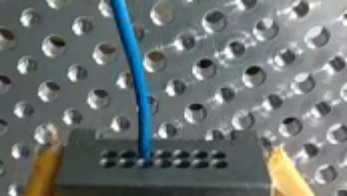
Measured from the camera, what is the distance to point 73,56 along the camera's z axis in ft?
0.777

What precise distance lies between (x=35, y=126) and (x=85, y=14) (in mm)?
54

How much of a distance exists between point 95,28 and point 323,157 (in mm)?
111

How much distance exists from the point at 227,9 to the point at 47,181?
12.5 cm

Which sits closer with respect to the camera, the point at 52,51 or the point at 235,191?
the point at 235,191

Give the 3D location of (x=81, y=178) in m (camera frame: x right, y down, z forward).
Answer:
(-0.018, 0.016, 0.117)

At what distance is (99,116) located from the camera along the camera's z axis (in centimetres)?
24.9

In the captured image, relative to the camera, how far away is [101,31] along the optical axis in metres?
0.232

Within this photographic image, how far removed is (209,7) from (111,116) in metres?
0.062

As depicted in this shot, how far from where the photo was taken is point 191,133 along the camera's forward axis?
253 millimetres

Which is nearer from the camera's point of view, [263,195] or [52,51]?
[263,195]

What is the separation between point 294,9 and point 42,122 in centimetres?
11.1

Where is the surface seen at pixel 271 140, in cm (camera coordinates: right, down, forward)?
(4.1, 1.8, 25.6)

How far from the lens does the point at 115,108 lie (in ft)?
0.812

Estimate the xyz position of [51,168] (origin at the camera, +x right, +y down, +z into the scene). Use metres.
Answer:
(-0.026, 0.015, 0.129)

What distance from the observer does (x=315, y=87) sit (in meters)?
0.245

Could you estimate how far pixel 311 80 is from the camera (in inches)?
9.65

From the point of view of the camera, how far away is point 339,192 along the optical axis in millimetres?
271

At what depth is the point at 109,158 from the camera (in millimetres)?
124
